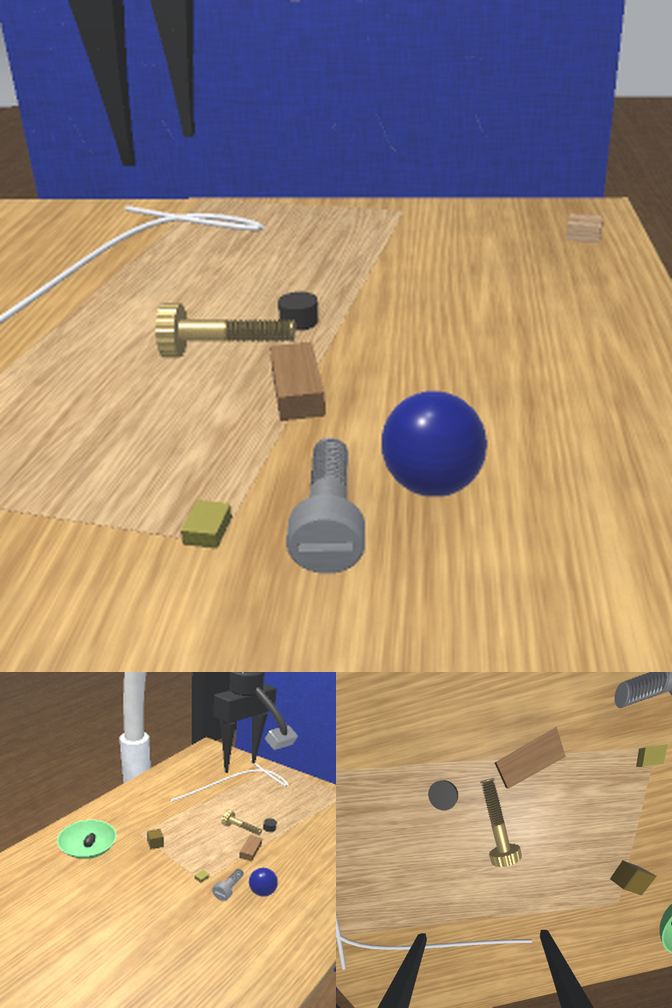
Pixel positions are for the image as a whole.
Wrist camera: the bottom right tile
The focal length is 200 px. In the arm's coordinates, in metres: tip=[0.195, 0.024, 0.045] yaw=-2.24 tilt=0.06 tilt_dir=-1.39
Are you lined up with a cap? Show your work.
Cap: pixel (443, 794)
Spot straight below the gripper: (478, 856)
Gap right in the image ~ -0.035 m
Gap up in the image ~ 0.078 m
Image right, in the arm's axes = (cos(yaw), sin(yaw)) = (cos(-2.24), sin(-2.24)) = (-0.620, -0.784)
Image up, in the arm's axes = (-sin(yaw), cos(yaw)) = (0.784, -0.620)
Move = gap right * image right + gap up * image up = -0.035 * (-0.620, -0.784) + 0.078 * (0.784, -0.620) = (0.083, -0.021) m
New position = tip + move = (0.195, 0.024) + (0.083, -0.021) = (0.278, 0.003) m
Distance to move = sqrt(0.083**2 + (-0.021)**2) = 0.086 m
Lined up (within 0.02 m)? 0.086 >= 0.02, so no
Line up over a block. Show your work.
Block: pixel (531, 758)
Spot straight below the gripper: (478, 856)
Gap right in the image ~ 0.057 m
Gap up in the image ~ 0.112 m
Image right, in the arm's axes = (cos(yaw), sin(yaw)) = (cos(-2.24), sin(-2.24)) = (-0.620, -0.784)
Image up, in the arm's axes = (-sin(yaw), cos(yaw)) = (0.784, -0.620)
Move = gap right * image right + gap up * image up = 0.057 * (-0.620, -0.784) + 0.112 * (0.784, -0.620) = (0.052, -0.114) m
New position = tip + move = (0.195, 0.024) + (0.052, -0.114) = (0.247, -0.090) m
Distance to move = sqrt(0.052**2 + (-0.114)**2) = 0.125 m
Lined up before moving (within 0.02 m)? 0.125 >= 0.02, so no
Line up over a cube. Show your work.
Cube: pixel (632, 877)
Spot straight below the gripper: (478, 856)
Gap right in the image ~ 0.198 m
Gap up in the image ~ -0.025 m
Image right, in the arm's axes = (cos(yaw), sin(yaw)) = (cos(-2.24), sin(-2.24)) = (-0.620, -0.784)
Image up, in the arm's axes = (-sin(yaw), cos(yaw)) = (0.784, -0.620)
Move = gap right * image right + gap up * image up = 0.198 * (-0.620, -0.784) + (-0.025) * (0.784, -0.620) = (-0.142, -0.140) m
New position = tip + move = (0.195, 0.024) + (-0.142, -0.140) = (0.053, -0.116) m
Distance to move = sqrt((-0.142)**2 + (-0.140)**2) = 0.199 m
Lined up before moving (within 0.02 m)? 0.199 >= 0.02, so no
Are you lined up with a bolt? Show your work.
Bolt: pixel (499, 829)
Spot straight below the gripper: (478, 856)
Gap right in the image ~ 0.024 m
Gap up in the image ~ 0.042 m
Image right, in the arm's axes = (cos(yaw), sin(yaw)) = (cos(-2.24), sin(-2.24)) = (-0.620, -0.784)
Image up, in the arm's axes = (-sin(yaw), cos(yaw)) = (0.784, -0.620)
Move = gap right * image right + gap up * image up = 0.024 * (-0.620, -0.784) + 0.042 * (0.784, -0.620) = (0.018, -0.045) m
New position = tip + move = (0.195, 0.024) + (0.018, -0.045) = (0.213, -0.021) m
Distance to move = sqrt(0.018**2 + (-0.045)**2) = 0.048 m
Lined up (within 0.02 m)? 0.048 >= 0.02, so no
